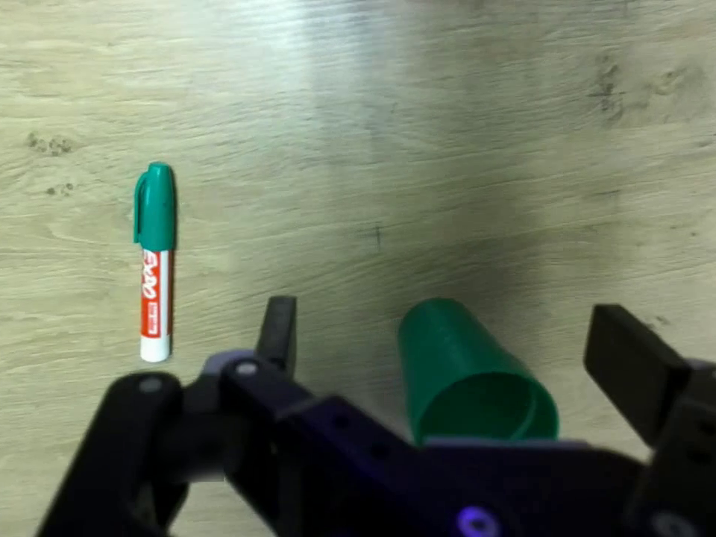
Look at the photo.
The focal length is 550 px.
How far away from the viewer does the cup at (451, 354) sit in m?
0.290 m.
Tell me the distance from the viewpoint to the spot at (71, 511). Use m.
0.077 m.
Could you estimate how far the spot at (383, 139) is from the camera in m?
0.330 m.
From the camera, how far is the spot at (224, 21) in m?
0.301 m.
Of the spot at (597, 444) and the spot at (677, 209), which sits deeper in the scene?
The spot at (597, 444).
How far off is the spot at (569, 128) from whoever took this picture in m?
0.339 m.
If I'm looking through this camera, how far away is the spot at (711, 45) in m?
0.331 m.
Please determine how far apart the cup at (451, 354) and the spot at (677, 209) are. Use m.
0.191 m.
